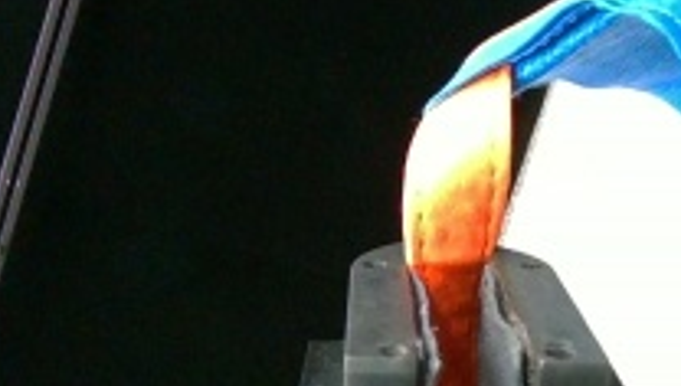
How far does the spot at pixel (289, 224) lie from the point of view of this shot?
116.5 centimetres.
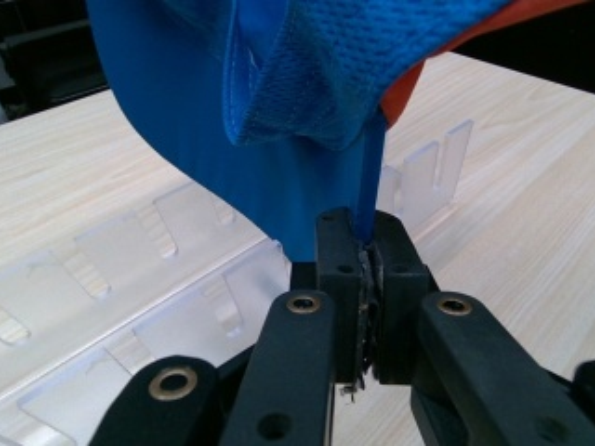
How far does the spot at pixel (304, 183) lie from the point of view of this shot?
15.6 centimetres.
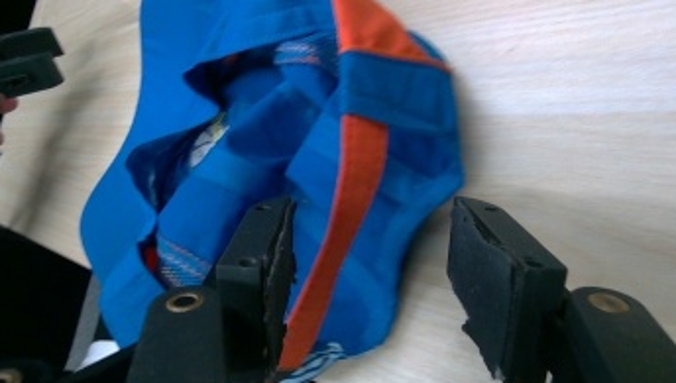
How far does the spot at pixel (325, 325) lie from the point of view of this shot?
15.5 centimetres.
